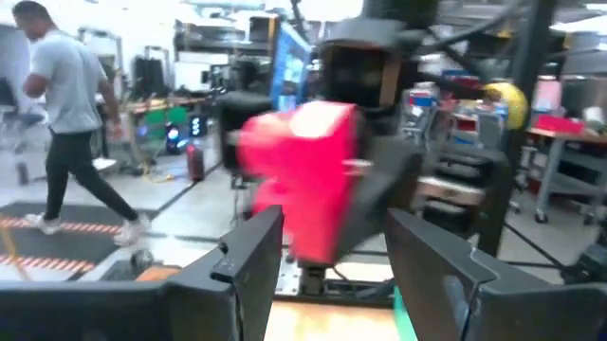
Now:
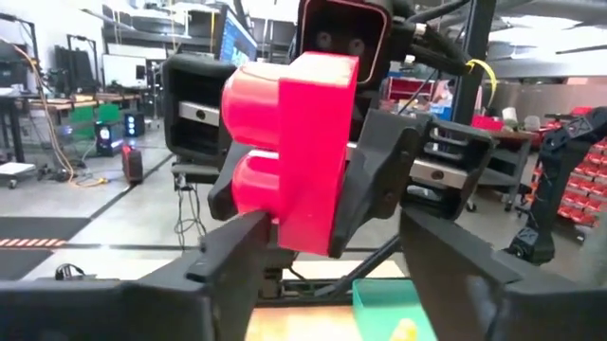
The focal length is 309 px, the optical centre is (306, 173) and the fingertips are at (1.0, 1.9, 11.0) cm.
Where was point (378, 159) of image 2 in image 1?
[382, 182]
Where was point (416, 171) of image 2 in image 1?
[429, 190]
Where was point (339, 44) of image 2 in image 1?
[357, 78]
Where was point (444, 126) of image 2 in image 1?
[457, 149]
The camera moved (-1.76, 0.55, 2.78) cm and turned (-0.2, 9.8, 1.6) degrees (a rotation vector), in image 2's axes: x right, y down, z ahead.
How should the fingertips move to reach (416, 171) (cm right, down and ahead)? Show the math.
Same point in image 1: (429, 190)
Lens distortion: small
With the camera's turn undone = (429, 190) rotated by (0.2, -9.8, -1.6) degrees = (372, 186)
Shift in x = 372 - 416 = -44 px
Pixels from centre = 372 - 306 = 66 px
Depth = (focal length * move right - pixels from centre * move ahead) / shift = (309 * (-1.76) - 66 * 2.78) / (-44) = (-543.84 - 183.48) / (-44) = -727.32 / (-44) = 16.5 cm
Right of the camera = (x - centre x) * depth / focal length = (416 - 306) * 16.5 / 309 = 5.9 cm
Down from the camera = (y - centre y) * depth / focal length = (171 - 173) * 16.5 / 309 = -0.1 cm
Offset = (right, down, depth) - fingertips = (5.9, -0.1, 16.5) - (1.0, 1.9, 11.0) = (4.9, -2.0, 5.5) cm
Between the fingers? no
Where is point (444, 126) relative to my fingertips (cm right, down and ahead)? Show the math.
Same point in image 1: (457, 149)
Lens distortion: small
With the camera's turn undone = (457, 149) rotated by (0.2, -9.8, -1.6) degrees = (395, 146)
Shift in x = 395 - 444 = -49 px
Pixels from centre = 395 - 306 = 89 px
Depth = (focal length * move right - pixels from centre * move ahead) / shift = (309 * (-1.76) - 89 * 2.78) / (-49) = (-543.84 - 247.42) / (-49) = -791.26 / (-49) = 16.1 cm
Right of the camera = (x - centre x) * depth / focal length = (444 - 306) * 16.1 / 309 = 7.2 cm
Down from the camera = (y - centre y) * depth / focal length = (126 - 173) * 16.1 / 309 = -2.4 cm
Offset = (right, down, depth) - fingertips = (7.2, -2.4, 16.1) - (1.0, 1.9, 11.0) = (6.2, -4.3, 5.1) cm
Between the fingers? no
